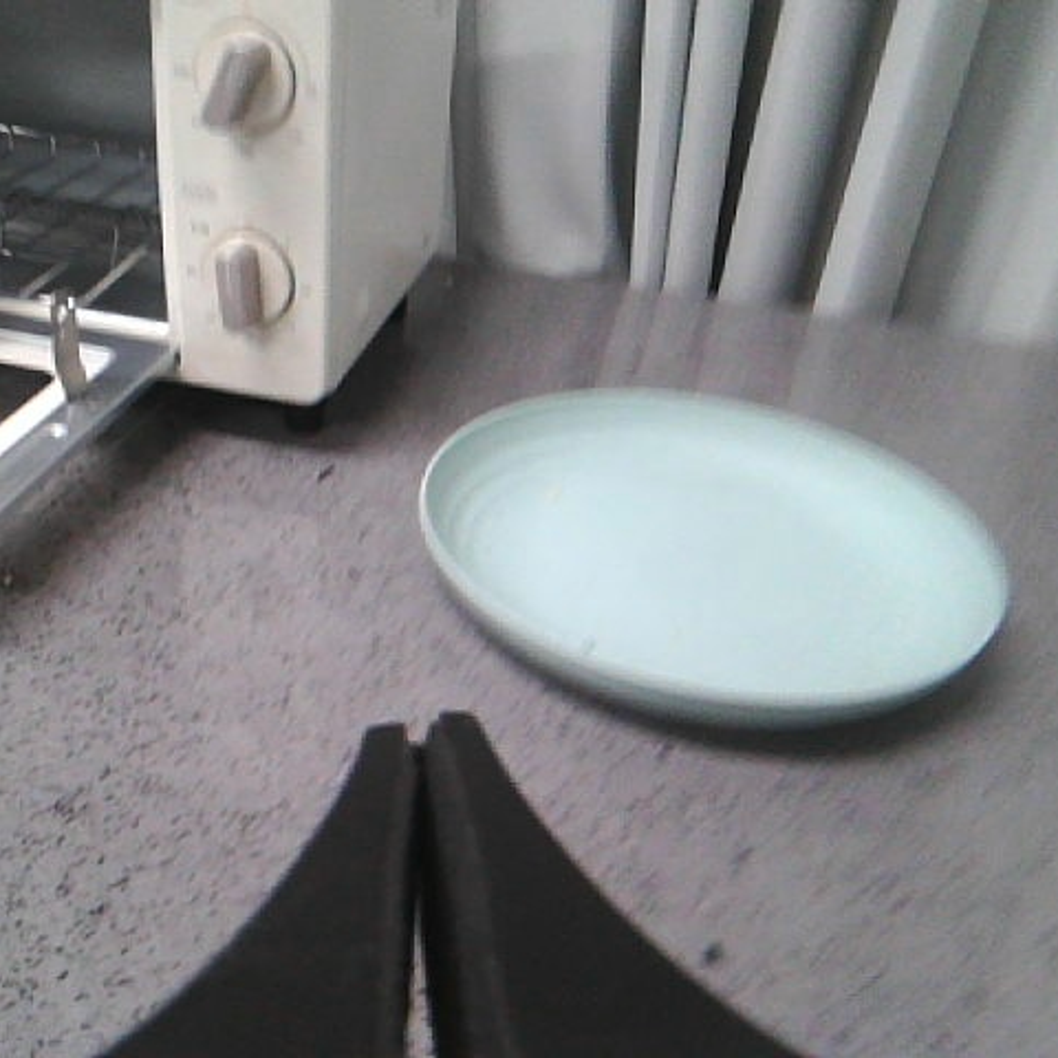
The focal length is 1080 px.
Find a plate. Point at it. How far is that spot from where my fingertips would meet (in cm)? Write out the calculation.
Where the fingertips would meet: pixel (435, 798), depth ~ 11.7 cm
Plate: pixel (717, 560), depth ~ 40.5 cm
Forward = object depth - fingertip depth = 40.5 - 11.7 = 28.8 cm
Right of the fingertips ~ 10.7 cm
Down from the fingertips ~ -1.1 cm
Straight-line distance = sqrt(forward**2 + right**2 + down**2) = sqrt(28.8**2 + 10.7**2 + (-1.1)**2) = 30.7 cm
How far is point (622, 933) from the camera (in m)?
0.07
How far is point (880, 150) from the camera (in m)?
0.62
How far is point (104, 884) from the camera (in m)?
0.27
